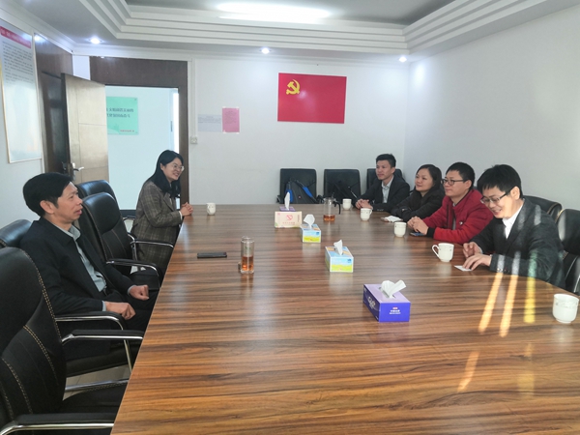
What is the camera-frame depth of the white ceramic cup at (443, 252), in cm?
256.0
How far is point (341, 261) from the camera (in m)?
2.362
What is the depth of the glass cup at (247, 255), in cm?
220.9
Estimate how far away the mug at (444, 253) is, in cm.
256.0
